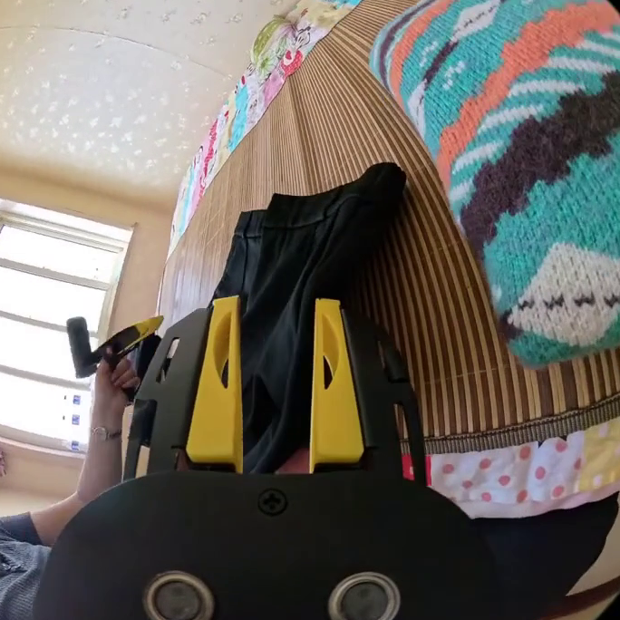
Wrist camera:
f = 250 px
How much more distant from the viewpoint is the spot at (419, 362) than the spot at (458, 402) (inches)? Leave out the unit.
1.2
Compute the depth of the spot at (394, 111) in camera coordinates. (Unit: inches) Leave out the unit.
10.4
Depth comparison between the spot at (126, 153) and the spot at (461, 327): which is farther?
spot at (126, 153)
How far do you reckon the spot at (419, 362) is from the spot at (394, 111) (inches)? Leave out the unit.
12.0
